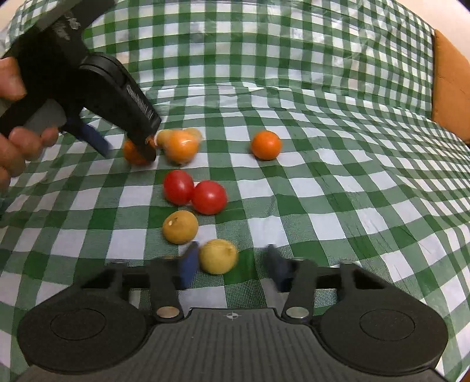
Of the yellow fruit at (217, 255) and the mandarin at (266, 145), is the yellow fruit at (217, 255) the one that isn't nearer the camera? no
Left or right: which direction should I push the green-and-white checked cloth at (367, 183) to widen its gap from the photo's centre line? right
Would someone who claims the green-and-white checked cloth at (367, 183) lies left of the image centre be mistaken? yes
